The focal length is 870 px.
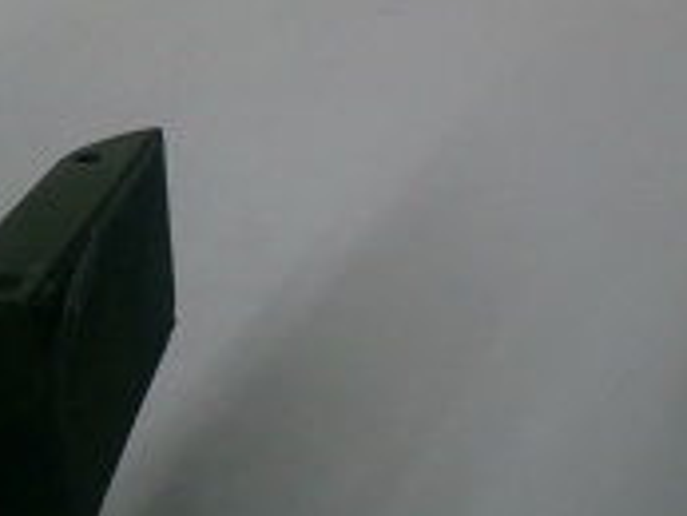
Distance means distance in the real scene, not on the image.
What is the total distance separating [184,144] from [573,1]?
88 mm

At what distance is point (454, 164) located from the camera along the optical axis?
15.9 cm

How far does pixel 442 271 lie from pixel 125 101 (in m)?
0.065

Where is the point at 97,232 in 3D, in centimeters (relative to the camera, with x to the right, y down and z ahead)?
(-2.2, -0.2, 7.8)

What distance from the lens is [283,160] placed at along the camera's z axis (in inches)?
6.11

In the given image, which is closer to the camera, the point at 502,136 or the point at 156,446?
the point at 156,446

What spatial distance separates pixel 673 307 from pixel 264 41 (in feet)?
0.297

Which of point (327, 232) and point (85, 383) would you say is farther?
point (327, 232)

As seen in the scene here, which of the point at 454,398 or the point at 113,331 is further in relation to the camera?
the point at 454,398

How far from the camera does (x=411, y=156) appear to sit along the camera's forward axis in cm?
15.9

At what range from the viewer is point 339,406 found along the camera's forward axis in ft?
0.456

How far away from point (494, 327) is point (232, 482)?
1.95 inches

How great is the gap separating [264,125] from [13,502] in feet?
0.312

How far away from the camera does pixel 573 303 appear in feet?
0.495

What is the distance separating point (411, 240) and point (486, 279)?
0.049 ft

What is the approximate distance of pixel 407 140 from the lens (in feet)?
0.524

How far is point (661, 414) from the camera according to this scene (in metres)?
0.145

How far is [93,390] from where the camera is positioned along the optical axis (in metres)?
0.078

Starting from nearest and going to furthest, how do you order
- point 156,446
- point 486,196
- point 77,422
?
point 77,422 < point 156,446 < point 486,196

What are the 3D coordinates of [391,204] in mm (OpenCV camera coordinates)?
(9, -10, 154)

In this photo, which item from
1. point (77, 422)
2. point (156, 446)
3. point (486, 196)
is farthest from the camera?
point (486, 196)

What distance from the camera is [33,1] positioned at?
162 millimetres

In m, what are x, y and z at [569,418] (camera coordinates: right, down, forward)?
(0.037, 0.026, 0.143)
